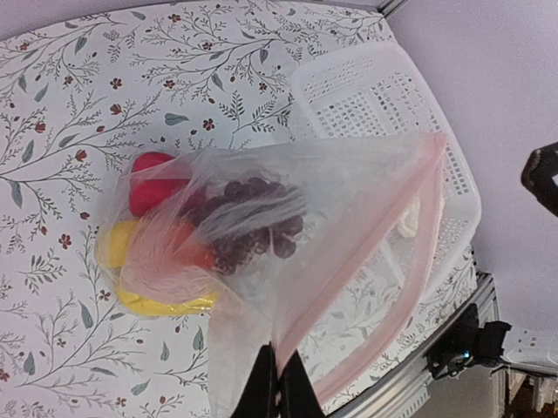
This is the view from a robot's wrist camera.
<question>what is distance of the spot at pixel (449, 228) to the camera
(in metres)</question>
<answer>0.448 metres</answer>
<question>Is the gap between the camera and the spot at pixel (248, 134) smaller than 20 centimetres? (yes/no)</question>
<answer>no</answer>
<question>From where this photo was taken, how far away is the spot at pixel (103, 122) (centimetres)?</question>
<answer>32.3 centimetres</answer>
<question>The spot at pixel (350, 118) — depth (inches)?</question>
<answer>18.8 inches</answer>
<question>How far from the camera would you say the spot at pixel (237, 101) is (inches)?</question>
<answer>15.8 inches</answer>
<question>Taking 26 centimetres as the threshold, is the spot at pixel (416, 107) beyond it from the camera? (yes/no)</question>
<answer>yes</answer>
